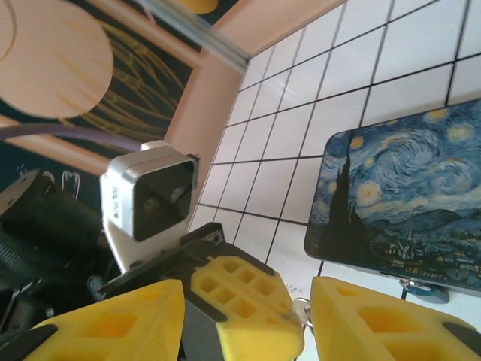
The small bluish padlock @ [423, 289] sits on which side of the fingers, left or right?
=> Looks like right.
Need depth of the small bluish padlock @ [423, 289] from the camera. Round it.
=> Roughly 23 cm.
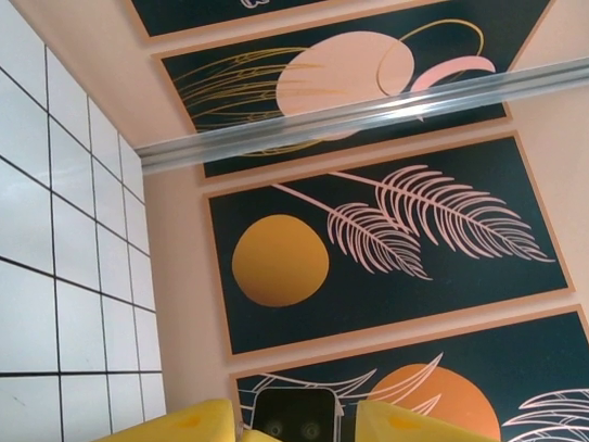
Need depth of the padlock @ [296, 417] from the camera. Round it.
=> Roughly 20 cm.
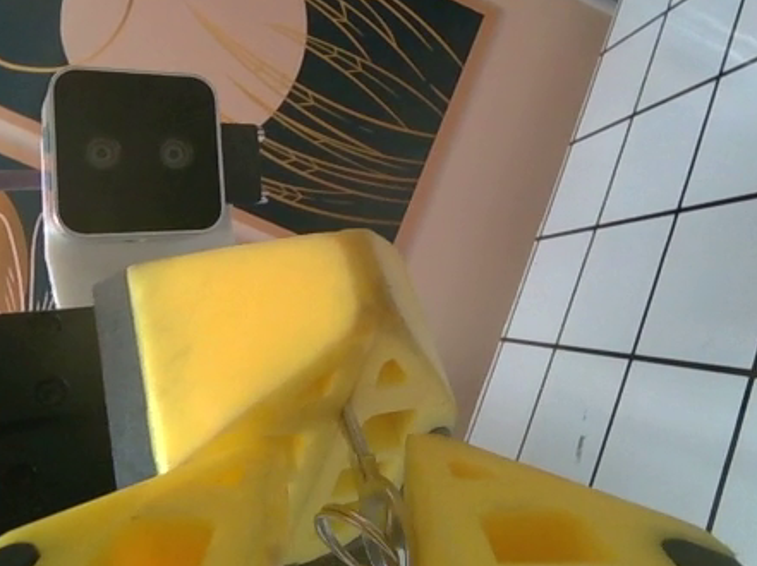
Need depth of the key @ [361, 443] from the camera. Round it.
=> Roughly 9 cm.
